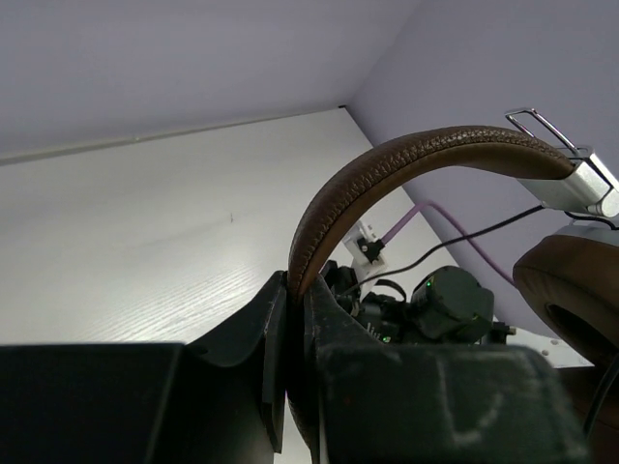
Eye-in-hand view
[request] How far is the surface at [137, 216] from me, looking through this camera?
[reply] about 581 mm
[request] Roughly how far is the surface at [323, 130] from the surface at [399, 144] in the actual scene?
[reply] about 802 mm
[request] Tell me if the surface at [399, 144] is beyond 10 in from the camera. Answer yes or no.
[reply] no
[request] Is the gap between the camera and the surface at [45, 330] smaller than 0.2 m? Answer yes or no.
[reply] no
